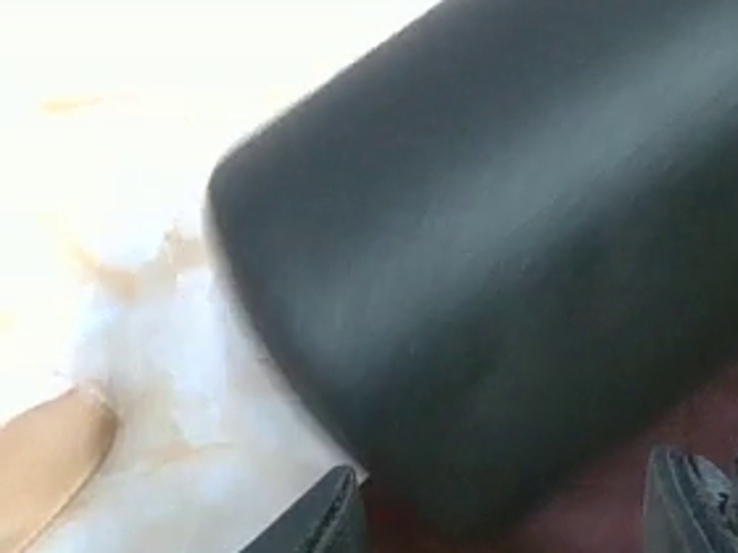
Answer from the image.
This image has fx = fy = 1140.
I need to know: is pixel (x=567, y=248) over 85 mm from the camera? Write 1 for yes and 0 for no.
1
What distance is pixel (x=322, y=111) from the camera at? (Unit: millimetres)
221 mm.
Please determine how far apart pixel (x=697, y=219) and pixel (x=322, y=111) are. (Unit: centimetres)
7.3 cm.
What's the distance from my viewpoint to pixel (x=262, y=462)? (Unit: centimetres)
27.7 cm.
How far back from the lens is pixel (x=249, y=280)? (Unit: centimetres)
20.9 cm.
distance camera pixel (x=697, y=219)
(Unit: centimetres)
20.1 cm.
